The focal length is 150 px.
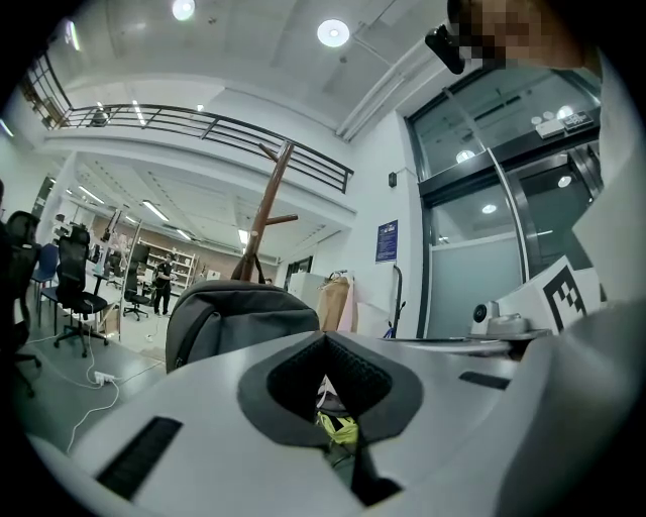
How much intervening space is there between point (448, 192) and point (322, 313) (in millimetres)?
1952

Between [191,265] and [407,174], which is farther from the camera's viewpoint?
[191,265]

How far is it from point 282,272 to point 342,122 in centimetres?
594.9

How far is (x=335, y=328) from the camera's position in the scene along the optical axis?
1.40 m

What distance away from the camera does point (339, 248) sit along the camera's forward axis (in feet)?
8.66

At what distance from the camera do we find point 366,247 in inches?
77.32

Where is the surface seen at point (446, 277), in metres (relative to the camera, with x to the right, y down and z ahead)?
(1.252, 0.196, 1.292)

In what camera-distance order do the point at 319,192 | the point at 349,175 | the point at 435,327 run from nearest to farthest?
the point at 435,327, the point at 319,192, the point at 349,175

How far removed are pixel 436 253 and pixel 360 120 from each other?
121.48 inches

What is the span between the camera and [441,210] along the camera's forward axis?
1508 mm

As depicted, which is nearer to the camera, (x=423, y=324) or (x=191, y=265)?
(x=423, y=324)

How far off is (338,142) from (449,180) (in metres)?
2.70

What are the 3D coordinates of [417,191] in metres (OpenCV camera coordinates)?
(1.179, -0.833, 1.640)

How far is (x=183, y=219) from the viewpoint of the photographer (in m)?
3.72

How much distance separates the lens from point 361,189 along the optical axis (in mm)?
2411

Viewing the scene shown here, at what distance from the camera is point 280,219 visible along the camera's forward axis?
1.382ft

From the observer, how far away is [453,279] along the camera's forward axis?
122.1 cm

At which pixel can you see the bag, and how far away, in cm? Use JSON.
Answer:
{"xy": [237, 313], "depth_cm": 23.9}
